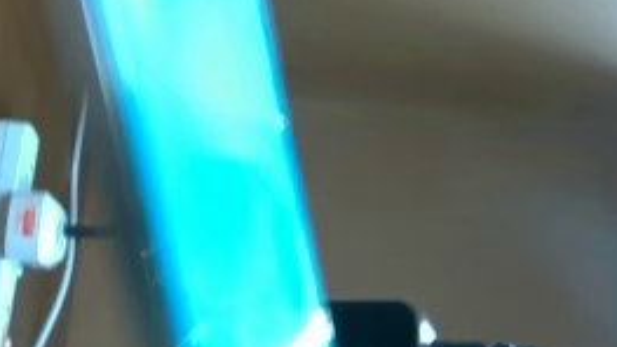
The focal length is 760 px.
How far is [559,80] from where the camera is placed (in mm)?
1032

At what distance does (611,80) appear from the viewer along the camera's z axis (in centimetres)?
104.3

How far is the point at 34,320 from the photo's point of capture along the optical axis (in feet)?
2.306

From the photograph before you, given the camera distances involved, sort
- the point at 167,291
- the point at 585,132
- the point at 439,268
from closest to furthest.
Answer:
the point at 167,291
the point at 439,268
the point at 585,132

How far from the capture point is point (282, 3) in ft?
2.591

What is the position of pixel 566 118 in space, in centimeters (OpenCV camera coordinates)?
(32.2, -7.4, 106.3)

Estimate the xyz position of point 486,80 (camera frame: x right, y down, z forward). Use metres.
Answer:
(0.216, -0.119, 1.014)

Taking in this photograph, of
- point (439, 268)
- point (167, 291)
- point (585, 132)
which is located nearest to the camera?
point (167, 291)

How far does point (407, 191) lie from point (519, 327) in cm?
20.2

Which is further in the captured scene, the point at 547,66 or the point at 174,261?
the point at 547,66

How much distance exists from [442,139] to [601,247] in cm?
22.6

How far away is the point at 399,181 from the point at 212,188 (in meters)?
0.898

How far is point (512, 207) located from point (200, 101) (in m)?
0.945

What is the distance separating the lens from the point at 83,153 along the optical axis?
88.1cm

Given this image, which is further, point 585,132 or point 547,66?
point 585,132

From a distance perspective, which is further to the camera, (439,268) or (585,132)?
(585,132)

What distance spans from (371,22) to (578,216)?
1.271 ft

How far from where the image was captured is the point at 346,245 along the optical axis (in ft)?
3.190

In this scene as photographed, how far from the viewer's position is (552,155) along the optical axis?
1.048 metres

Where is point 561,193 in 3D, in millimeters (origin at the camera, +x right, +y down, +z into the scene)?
(306, 21, 1038)

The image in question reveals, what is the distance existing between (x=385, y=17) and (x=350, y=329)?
0.623 meters

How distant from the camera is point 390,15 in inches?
32.76

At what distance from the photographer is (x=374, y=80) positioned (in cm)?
99.2
